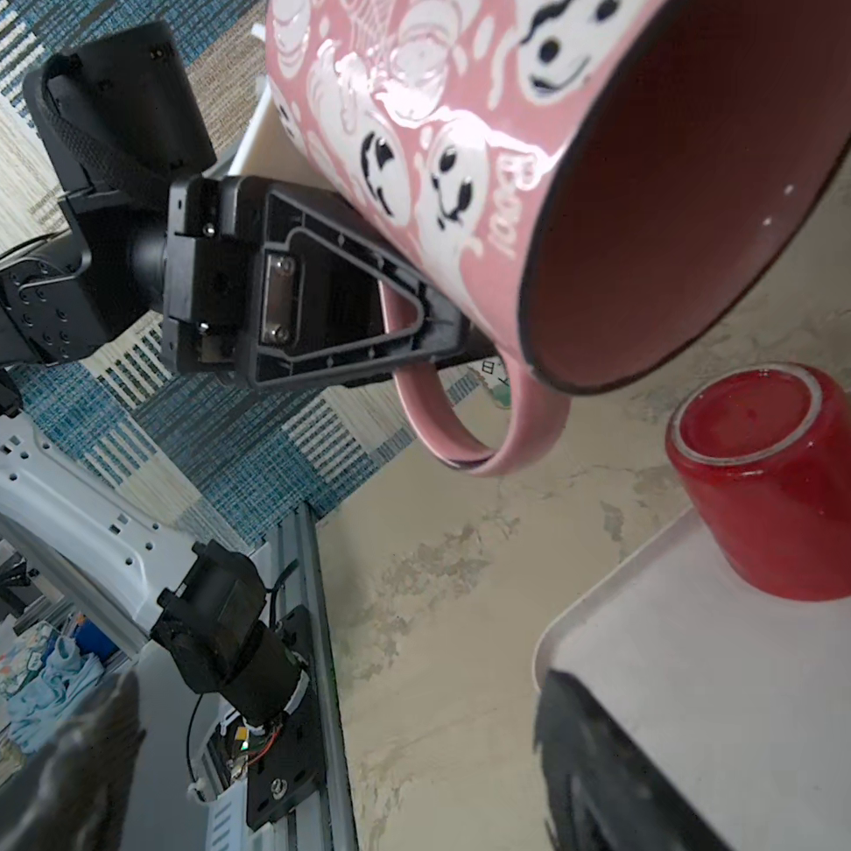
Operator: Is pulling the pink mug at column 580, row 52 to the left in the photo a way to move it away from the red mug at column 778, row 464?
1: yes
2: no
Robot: 1
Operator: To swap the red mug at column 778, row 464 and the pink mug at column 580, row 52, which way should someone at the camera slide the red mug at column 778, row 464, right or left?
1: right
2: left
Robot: 2
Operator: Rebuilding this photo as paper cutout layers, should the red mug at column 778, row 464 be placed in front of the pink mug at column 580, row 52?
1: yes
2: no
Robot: 2
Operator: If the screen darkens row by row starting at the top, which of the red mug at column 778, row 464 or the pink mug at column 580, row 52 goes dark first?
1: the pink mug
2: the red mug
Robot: 1
